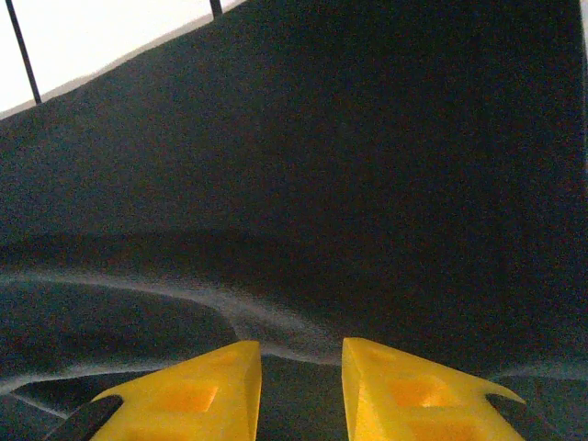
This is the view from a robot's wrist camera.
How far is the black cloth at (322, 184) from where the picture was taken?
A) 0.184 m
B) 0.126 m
B) 0.126 m
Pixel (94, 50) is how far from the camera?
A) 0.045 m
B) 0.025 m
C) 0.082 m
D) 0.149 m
D) 0.149 m
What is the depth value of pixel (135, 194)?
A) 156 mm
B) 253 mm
A) 156 mm
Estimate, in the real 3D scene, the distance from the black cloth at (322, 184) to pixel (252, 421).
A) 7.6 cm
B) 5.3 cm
A) 7.6 cm
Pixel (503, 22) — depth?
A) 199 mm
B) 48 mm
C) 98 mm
C) 98 mm
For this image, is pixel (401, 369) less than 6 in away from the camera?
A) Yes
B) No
A) Yes
